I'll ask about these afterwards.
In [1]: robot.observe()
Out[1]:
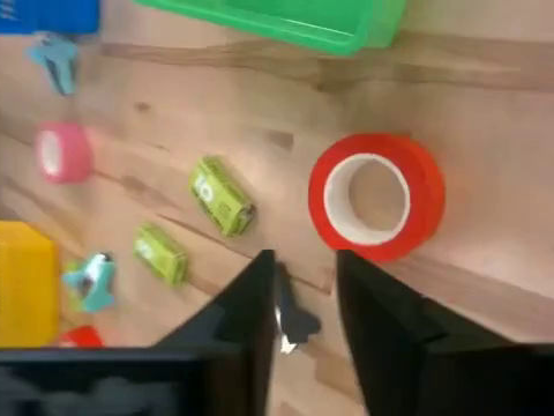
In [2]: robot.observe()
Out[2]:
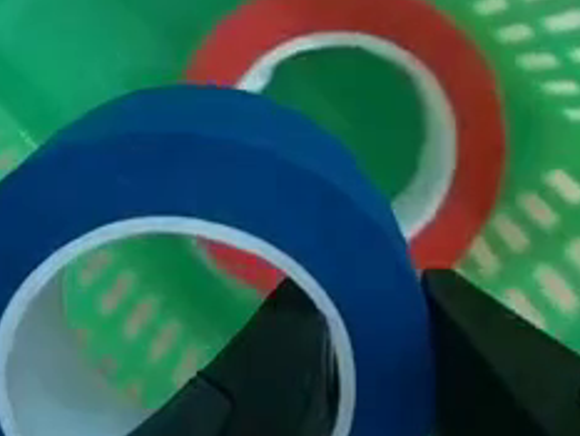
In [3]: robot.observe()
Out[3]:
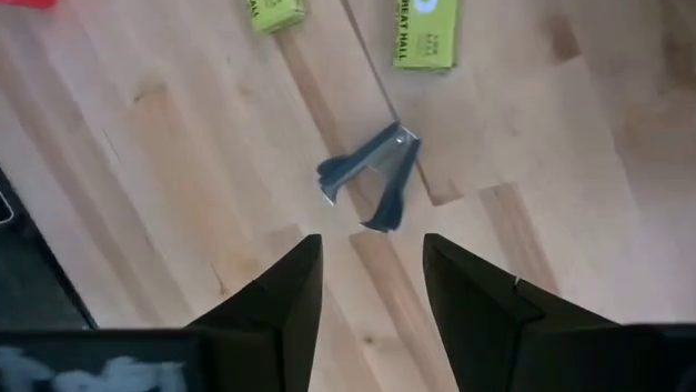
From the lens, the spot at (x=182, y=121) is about 24 centimetres away.
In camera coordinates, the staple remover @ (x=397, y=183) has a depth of 20 centimetres.
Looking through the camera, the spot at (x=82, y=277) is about 33 centimetres away.
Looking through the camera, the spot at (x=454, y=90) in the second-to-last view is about 16 centimetres away.
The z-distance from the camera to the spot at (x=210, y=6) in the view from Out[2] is 17 centimetres.
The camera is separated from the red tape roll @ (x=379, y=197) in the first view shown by 20 centimetres.
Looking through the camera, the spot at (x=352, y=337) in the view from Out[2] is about 9 centimetres away.
